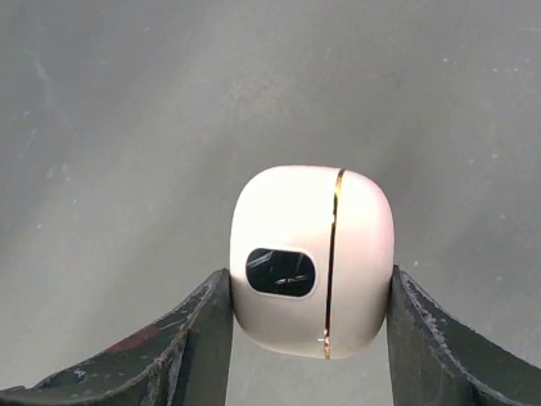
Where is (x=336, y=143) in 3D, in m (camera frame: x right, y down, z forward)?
(0.033, -0.030, 0.252)

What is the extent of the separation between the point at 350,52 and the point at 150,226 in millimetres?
143

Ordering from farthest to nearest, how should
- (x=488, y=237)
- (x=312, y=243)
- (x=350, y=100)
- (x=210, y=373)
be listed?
1. (x=350, y=100)
2. (x=488, y=237)
3. (x=312, y=243)
4. (x=210, y=373)

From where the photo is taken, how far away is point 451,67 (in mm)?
233

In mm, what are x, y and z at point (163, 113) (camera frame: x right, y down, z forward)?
(-58, -49, 286)

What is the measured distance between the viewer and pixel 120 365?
3.25 inches

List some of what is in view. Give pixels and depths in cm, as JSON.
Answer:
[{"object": "white rounded charging case", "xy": [311, 251], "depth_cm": 12.6}]

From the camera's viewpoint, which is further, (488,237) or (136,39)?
(136,39)

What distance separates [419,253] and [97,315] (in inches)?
7.35

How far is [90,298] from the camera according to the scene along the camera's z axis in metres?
0.301

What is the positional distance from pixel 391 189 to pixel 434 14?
0.086 m

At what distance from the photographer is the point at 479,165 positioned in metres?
0.228

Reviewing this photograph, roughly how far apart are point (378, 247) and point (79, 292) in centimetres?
22.9

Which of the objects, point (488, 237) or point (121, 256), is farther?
point (121, 256)

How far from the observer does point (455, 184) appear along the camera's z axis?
23.1 centimetres

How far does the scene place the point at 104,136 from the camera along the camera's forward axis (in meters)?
0.299

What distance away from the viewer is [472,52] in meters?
0.230

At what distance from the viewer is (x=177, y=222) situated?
0.282 meters
